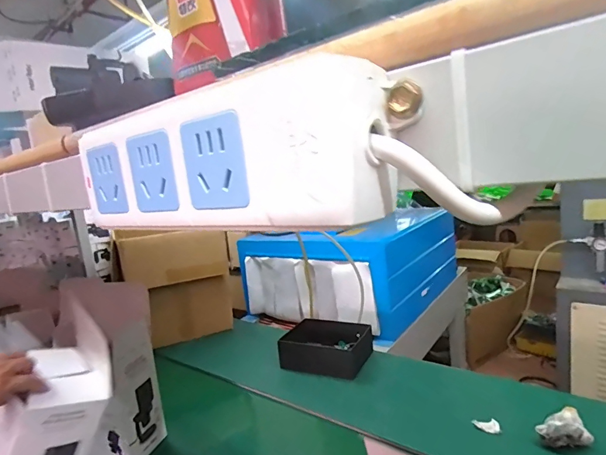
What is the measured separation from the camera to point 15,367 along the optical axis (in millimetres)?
552

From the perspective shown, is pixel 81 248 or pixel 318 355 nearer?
pixel 318 355

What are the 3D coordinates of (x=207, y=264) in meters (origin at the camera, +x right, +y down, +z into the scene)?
(-0.373, 0.148, 1.521)

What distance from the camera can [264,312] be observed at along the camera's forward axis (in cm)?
182.4

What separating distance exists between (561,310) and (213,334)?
1.458m

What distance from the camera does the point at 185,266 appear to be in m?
1.489

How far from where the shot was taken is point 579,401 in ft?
2.748

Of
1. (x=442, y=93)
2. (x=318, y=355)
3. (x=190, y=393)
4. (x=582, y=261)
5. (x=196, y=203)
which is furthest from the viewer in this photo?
(x=582, y=261)

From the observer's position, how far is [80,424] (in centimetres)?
60.4

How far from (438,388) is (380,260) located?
0.588 meters

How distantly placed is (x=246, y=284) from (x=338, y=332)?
729 mm

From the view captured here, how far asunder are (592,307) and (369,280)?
965mm

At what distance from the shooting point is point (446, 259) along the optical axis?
2.006 meters

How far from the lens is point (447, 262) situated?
2.041 meters

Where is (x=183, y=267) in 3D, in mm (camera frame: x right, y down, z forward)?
(-458, 154, 1485)

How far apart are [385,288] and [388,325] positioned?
149mm

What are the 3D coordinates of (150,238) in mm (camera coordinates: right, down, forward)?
(-541, 39, 1374)

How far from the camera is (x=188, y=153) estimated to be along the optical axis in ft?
0.497

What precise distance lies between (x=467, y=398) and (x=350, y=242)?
739 mm

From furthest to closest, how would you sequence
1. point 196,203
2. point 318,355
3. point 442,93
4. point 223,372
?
point 223,372 → point 318,355 → point 196,203 → point 442,93

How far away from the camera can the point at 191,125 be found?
0.147 metres

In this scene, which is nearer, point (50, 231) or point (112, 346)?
point (112, 346)

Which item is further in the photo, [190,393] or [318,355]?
[190,393]
